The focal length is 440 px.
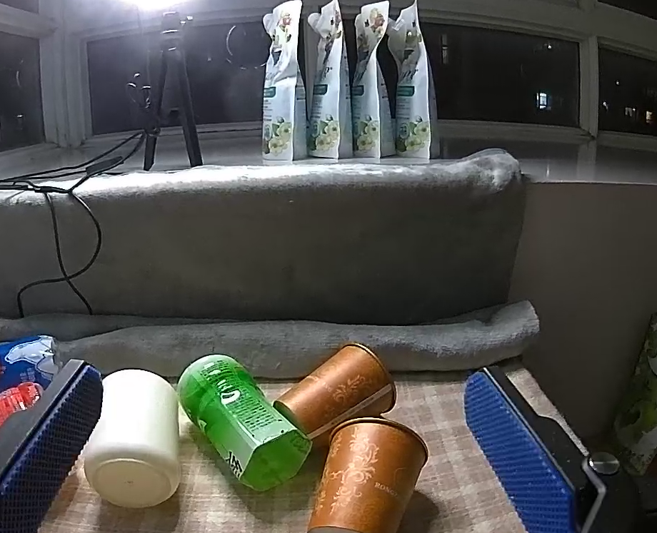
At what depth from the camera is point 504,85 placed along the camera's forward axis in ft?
3.890

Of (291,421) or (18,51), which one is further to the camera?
(18,51)

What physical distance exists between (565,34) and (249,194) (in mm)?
1255

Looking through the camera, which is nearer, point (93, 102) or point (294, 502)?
point (294, 502)

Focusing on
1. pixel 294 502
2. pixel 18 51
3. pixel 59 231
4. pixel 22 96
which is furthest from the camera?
pixel 22 96

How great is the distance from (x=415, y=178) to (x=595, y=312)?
0.326 metres

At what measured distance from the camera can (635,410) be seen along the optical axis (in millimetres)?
552

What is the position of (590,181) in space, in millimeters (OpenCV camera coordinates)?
(319, -96, 456)

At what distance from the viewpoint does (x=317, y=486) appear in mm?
312

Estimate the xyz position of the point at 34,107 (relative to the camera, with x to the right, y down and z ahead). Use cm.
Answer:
(-80.2, -43.6, 95.8)

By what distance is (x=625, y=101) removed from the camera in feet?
3.890

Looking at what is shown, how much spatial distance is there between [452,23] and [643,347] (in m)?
0.996

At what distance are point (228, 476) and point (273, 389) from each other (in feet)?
0.397

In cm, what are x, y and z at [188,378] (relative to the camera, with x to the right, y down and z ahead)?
(-11.5, 9.5, 34.7)

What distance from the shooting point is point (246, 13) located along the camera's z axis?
1.025 meters

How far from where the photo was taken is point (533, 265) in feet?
1.584

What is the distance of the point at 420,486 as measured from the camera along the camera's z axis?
30.7cm

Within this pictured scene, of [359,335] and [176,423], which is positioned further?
[359,335]

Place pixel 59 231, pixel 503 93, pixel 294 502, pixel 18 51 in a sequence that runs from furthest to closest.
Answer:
pixel 503 93
pixel 18 51
pixel 59 231
pixel 294 502

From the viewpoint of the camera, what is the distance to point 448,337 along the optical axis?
17.18 inches

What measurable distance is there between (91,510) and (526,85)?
4.695ft

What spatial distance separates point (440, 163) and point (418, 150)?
126 mm

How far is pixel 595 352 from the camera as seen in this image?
0.546 m
